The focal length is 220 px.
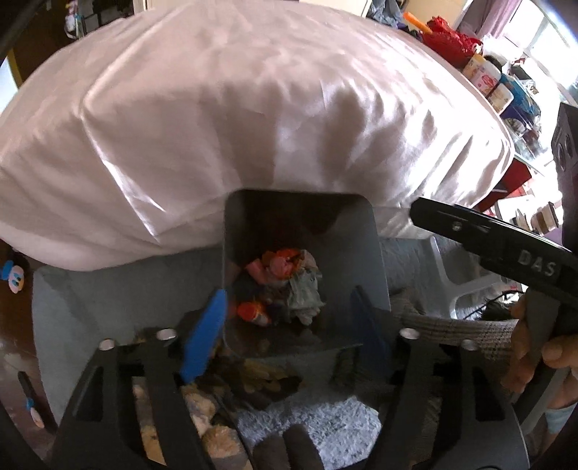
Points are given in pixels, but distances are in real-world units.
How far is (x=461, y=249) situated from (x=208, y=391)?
80.9 centimetres

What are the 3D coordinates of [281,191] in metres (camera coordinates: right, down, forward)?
(-0.010, -0.052, 0.272)

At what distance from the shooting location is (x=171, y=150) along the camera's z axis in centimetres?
16.2

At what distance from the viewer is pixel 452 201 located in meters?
0.319

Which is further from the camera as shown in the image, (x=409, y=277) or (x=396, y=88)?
(x=409, y=277)

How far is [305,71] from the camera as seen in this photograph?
13.7 cm

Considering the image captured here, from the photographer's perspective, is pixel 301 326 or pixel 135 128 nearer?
pixel 135 128

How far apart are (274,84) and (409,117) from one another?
0.419ft

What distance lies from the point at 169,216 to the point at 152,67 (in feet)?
0.570

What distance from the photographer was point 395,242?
1.809ft

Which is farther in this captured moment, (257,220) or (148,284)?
(148,284)

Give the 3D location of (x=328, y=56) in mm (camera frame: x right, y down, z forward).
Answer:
(37, -168, 161)

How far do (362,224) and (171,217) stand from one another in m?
0.252

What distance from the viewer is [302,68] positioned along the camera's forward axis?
0.139 meters

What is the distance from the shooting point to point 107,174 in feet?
0.491

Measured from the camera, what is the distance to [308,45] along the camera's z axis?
6.57 inches

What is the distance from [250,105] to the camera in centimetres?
14.3
